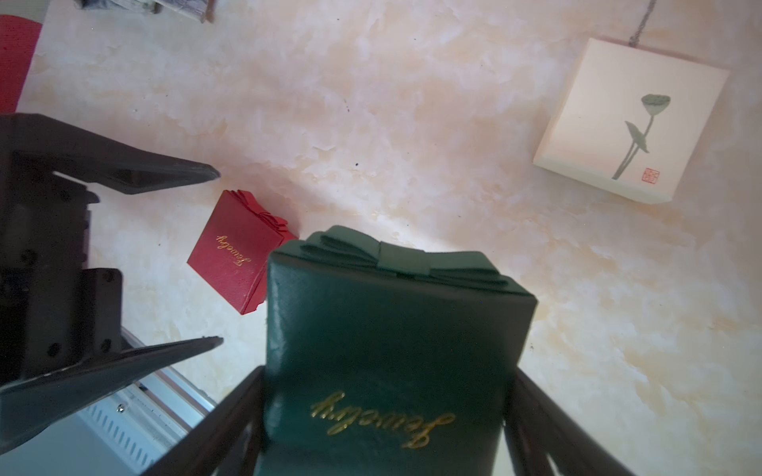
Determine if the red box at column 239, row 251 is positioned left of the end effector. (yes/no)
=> Yes.
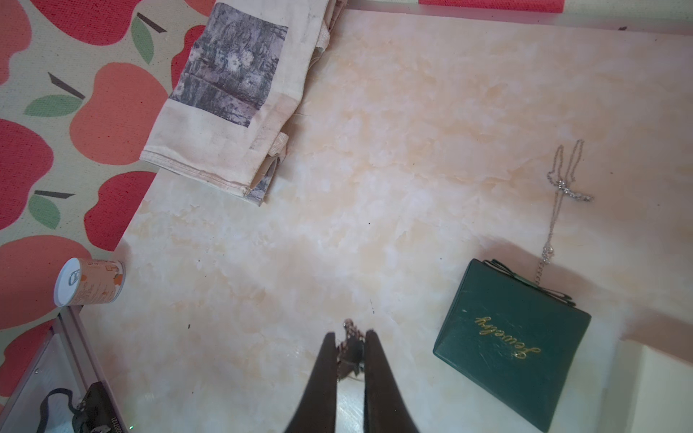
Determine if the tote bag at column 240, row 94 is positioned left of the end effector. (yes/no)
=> Yes.
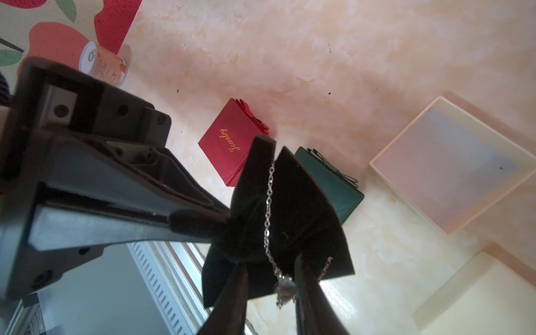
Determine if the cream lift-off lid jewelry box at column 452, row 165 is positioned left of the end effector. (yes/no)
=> No.
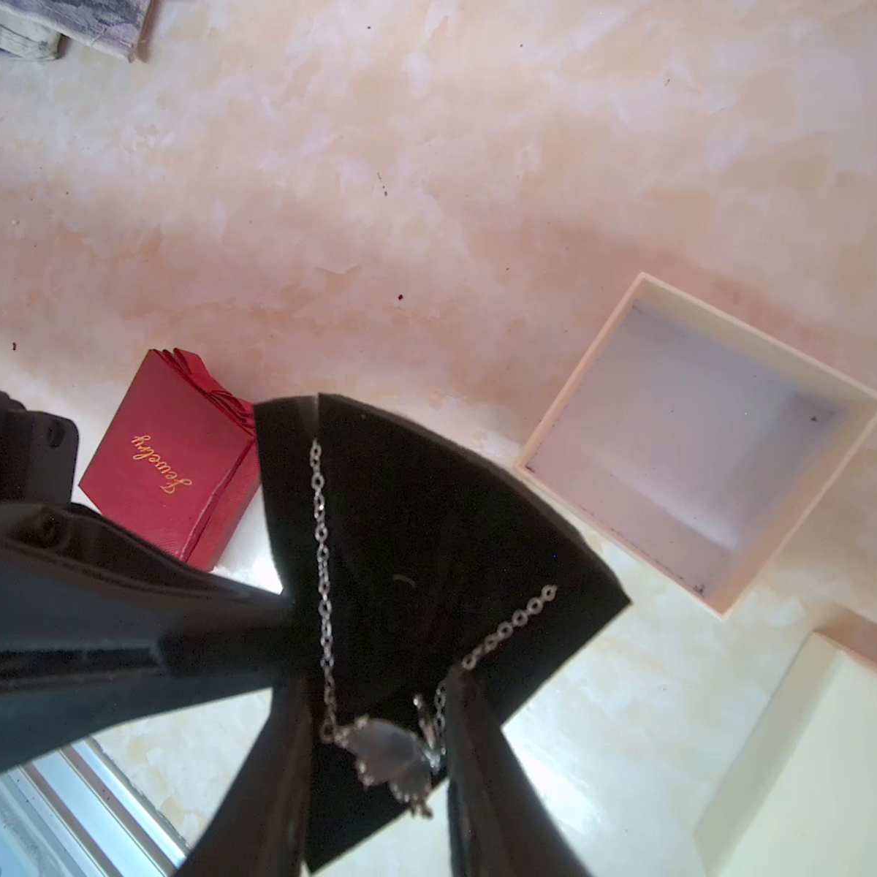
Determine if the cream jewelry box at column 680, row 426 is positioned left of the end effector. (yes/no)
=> No.
